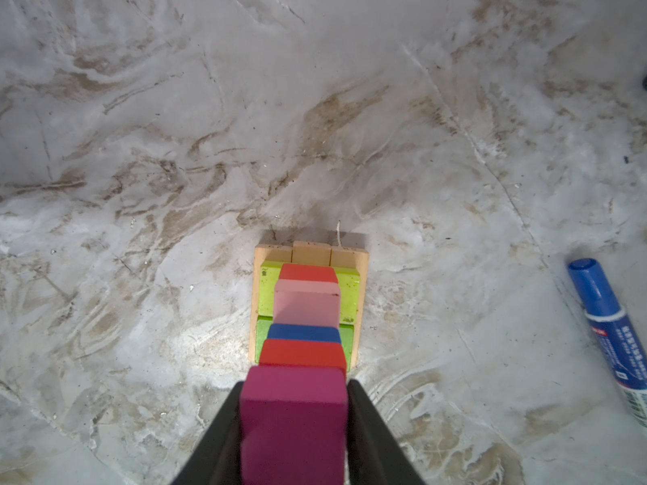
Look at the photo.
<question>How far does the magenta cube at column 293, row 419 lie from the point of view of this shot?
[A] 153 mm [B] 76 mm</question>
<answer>B</answer>
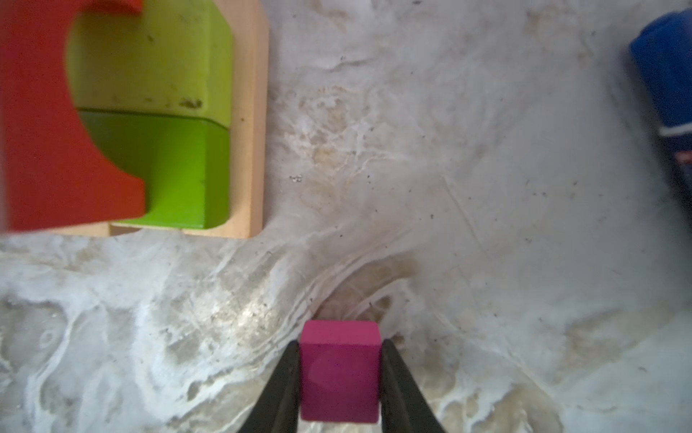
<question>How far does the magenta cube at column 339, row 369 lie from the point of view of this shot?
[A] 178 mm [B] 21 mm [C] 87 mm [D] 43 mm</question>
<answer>C</answer>
